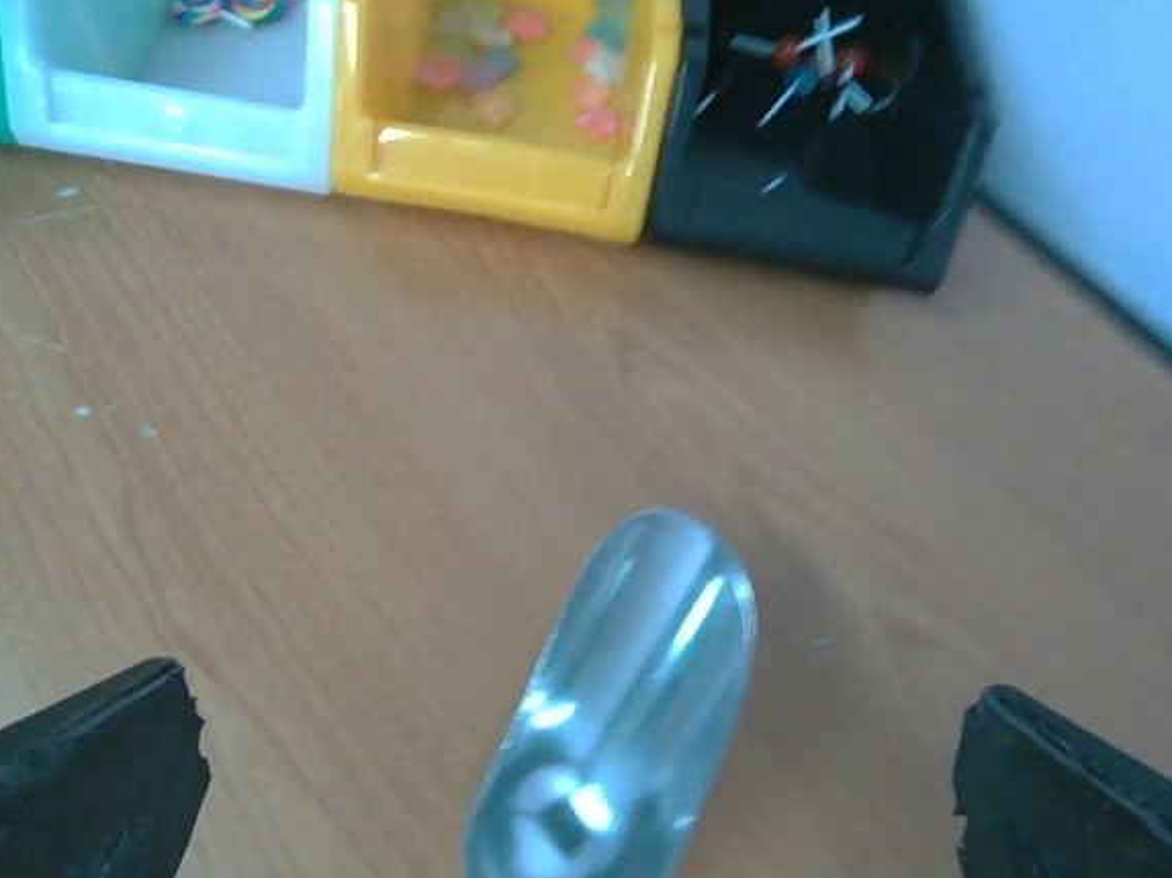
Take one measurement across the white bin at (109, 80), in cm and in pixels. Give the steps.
Real span ≈ 12.1 cm
Opposite edges: (5, 69), (334, 69)
Span in pixels = 334 − 5 = 329 px
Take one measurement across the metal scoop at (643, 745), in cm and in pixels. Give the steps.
Real span ≈ 5.8 cm
Opposite edges: (523, 692), (714, 777)
Span in pixels = √((714 − 523)² + (777 − 692)²) = 209 px
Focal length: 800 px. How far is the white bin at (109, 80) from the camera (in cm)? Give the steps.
Distance = focal length × real span ÷ span in pixels = 800 × 12.1 ÷ 329 = 29.4 cm
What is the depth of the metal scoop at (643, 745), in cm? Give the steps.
Distance = focal length × real span ÷ span in pixels = 800 × 5.8 ÷ 209 = 22.2 cm
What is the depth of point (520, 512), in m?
0.283
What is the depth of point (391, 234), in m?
0.335
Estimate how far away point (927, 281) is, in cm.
31.5
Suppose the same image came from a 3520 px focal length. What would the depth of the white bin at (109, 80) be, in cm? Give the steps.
Distance = focal length × real span ÷ span in pixels = 3520 × 12.1 ÷ 329 = 129.5 cm
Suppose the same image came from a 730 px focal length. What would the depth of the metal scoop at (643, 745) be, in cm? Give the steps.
Distance = focal length × real span ÷ span in pixels = 730 × 5.8 ÷ 209 = 20.3 cm
